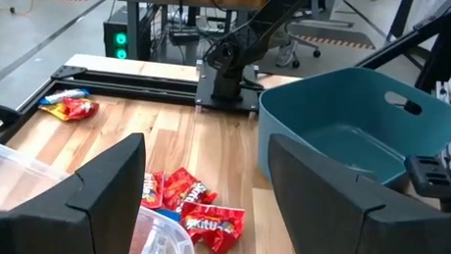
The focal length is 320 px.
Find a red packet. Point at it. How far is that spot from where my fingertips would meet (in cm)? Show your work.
Where the fingertips would meet: pixel (210, 150), depth ≈ 11.0 cm
Red packet: pixel (213, 224), depth ≈ 39.4 cm
Forward = object depth − fingertip depth = 39.4 − 11.0 = 28.4 cm
Right of the fingertips ≈ 2.9 cm
Down from the fingertips ≈ 14.1 cm
Total distance = √(forward² + right² + down²) = √(28.4² + 2.9² + 14.1²) = 31.8 cm
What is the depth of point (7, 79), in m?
2.503
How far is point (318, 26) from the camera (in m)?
3.576
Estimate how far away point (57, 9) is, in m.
4.089
